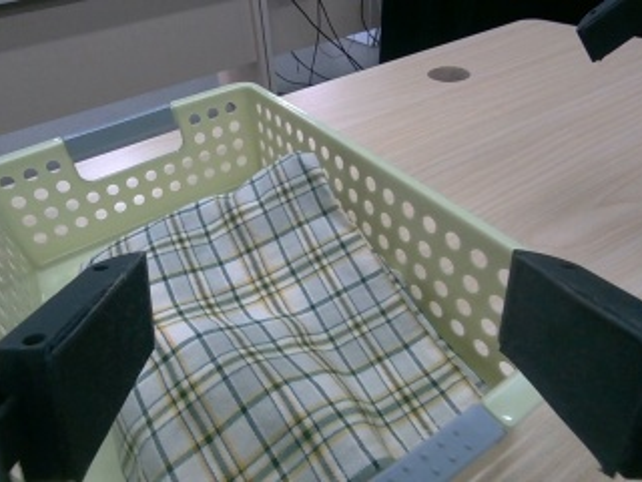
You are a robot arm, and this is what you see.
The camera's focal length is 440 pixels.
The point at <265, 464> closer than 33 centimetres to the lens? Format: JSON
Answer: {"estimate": true}
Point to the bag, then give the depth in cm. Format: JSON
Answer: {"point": null, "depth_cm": null}
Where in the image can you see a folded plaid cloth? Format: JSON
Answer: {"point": [269, 310]}
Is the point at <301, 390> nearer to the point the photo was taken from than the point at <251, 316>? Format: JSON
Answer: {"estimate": true}
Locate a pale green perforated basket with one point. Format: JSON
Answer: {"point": [410, 227]}
